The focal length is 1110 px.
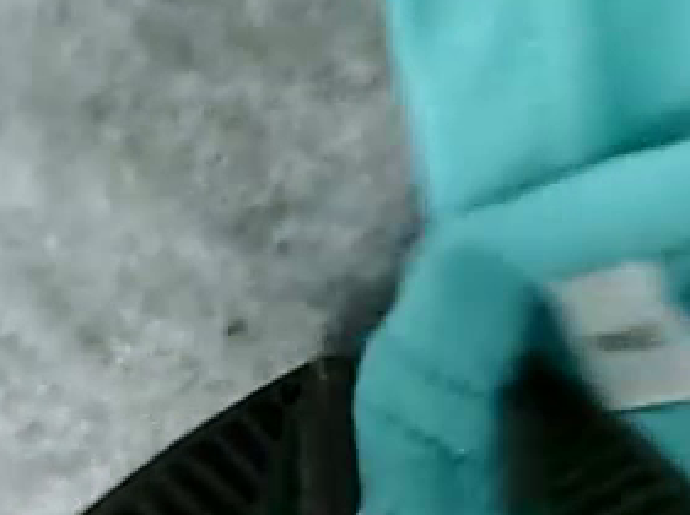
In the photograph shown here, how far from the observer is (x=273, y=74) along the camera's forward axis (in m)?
0.095

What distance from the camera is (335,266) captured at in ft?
0.349

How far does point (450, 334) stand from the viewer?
10.7 centimetres

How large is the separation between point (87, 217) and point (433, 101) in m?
0.034

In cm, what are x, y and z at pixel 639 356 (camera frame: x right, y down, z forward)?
(2.9, 1.0, 10.8)

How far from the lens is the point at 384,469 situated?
0.377 ft

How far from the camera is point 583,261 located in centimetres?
10.2

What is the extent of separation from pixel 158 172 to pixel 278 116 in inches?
0.49

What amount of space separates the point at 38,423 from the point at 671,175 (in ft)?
0.226

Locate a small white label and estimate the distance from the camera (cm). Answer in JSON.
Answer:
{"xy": [634, 337], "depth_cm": 10.6}

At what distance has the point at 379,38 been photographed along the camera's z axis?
0.093m

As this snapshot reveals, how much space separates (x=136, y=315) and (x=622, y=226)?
47mm

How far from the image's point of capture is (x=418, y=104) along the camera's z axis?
0.094 meters

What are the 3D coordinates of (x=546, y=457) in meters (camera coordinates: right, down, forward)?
(0.019, 0.019, 0.106)

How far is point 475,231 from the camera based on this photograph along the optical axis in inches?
3.95
